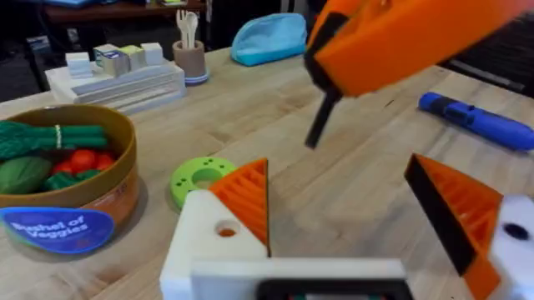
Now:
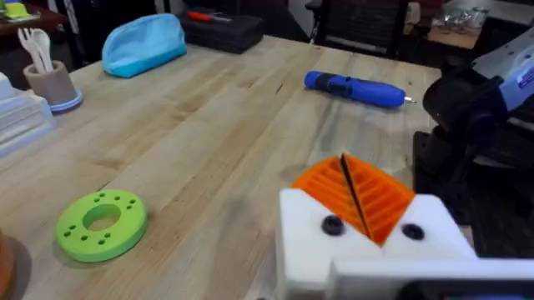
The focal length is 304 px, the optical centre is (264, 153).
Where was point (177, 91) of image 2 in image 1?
[288, 86]
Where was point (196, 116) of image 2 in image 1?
[301, 112]
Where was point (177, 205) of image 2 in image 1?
[269, 187]
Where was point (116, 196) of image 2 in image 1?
[221, 164]
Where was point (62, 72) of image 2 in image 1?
[201, 51]
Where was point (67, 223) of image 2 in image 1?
[180, 175]
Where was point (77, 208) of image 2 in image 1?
[189, 166]
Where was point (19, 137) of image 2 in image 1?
[157, 98]
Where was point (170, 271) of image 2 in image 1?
hidden
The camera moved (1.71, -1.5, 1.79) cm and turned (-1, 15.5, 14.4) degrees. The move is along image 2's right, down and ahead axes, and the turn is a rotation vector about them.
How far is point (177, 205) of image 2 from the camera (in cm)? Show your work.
Match in image 1: (269, 187)
Lens distortion: small
With the camera's turn undone = (269, 187) rotated by (1, -15.5, -14.4) degrees = (194, 191)
Disparity in x = 194 - 177 = 17 px
Pixels from centre = 194 - 264 = -70 px
Depth = (focal length * move right - pixels from centre * move ahead) / disparity = (304 * 1.71 - (-70) * 1.79) / 17 = (519.84 - (-125.3)) / 17 = 645.14 / 17 = 37.9 cm
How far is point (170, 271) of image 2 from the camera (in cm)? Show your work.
Match in image 1: hidden, so can't triangulate
Depth by eye ≈ 30.4 cm
